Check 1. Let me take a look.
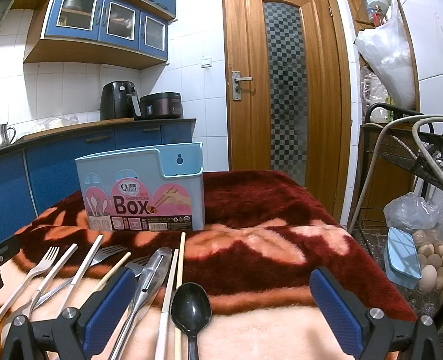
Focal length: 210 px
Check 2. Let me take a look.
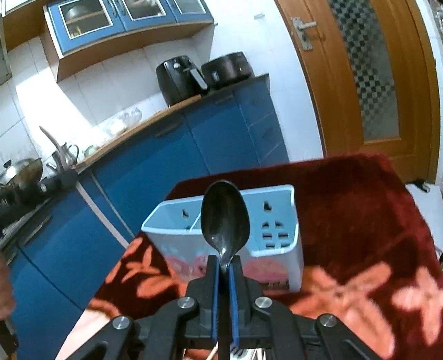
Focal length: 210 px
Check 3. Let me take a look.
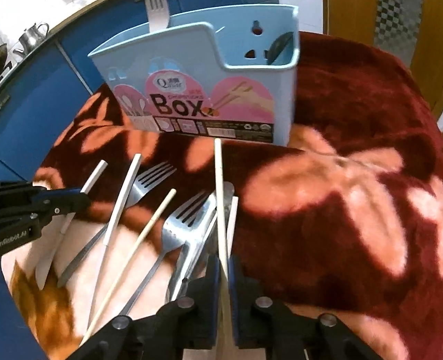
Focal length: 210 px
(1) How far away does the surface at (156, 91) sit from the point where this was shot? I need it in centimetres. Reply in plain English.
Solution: From the viewpoint of this photo, the surface at (156, 91) is 17.0 centimeters away.
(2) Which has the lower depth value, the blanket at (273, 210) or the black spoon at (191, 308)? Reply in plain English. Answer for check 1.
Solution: Weighing the blanket at (273, 210) against the black spoon at (191, 308) for camera distance, the nearer is the black spoon.
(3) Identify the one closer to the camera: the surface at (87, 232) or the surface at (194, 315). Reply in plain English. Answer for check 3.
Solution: Of the two, the surface at (87, 232) and the surface at (194, 315), the one nearest the camera is the surface at (194, 315).
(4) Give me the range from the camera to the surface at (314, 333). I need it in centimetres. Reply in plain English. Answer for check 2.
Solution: The camera is separated from the surface at (314, 333) by 5.7 centimeters.
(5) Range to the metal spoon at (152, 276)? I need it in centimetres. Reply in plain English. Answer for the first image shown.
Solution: The distance from the camera to the metal spoon at (152, 276) is 16.9 centimeters.
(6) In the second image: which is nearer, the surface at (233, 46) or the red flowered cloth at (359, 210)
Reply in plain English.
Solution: Out of the surface at (233, 46) and the red flowered cloth at (359, 210), closest to the camera is the red flowered cloth at (359, 210).
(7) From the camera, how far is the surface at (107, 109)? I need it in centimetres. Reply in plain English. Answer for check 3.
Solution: The distance between the lens and the surface at (107, 109) is 30.7 centimeters.
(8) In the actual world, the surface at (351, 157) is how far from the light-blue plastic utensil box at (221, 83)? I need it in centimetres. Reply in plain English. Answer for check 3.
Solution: distance from the surface at (351, 157) to the light-blue plastic utensil box at (221, 83) is roughly 13.5 centimeters
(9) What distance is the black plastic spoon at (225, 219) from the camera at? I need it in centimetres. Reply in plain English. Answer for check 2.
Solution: From the look of it, the black plastic spoon at (225, 219) is 11.2 centimeters from the camera.
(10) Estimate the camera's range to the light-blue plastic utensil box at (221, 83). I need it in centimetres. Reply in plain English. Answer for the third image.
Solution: The distance from the camera to the light-blue plastic utensil box at (221, 83) is 14.6 centimeters.
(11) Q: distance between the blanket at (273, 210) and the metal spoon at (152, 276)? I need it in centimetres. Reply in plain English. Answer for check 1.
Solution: The vector from the blanket at (273, 210) to the metal spoon at (152, 276) has a length of 21.9 centimeters.
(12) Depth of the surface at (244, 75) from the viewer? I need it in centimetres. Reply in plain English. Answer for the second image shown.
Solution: From the look of it, the surface at (244, 75) is 126.8 centimeters from the camera.
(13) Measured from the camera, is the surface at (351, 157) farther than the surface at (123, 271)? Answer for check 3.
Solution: Yep
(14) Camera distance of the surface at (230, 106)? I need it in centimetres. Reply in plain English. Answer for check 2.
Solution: The z-distance from the camera to the surface at (230, 106) is 112.0 centimeters.
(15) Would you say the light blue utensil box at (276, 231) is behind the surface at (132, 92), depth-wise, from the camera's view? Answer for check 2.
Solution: Nope
